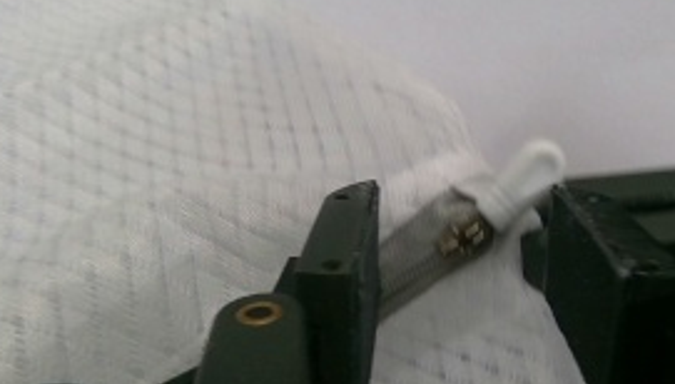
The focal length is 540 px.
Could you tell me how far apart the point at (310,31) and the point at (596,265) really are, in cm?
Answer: 16.0
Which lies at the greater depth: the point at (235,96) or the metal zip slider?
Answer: point at (235,96)
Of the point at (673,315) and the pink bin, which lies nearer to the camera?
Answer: Not in the image.
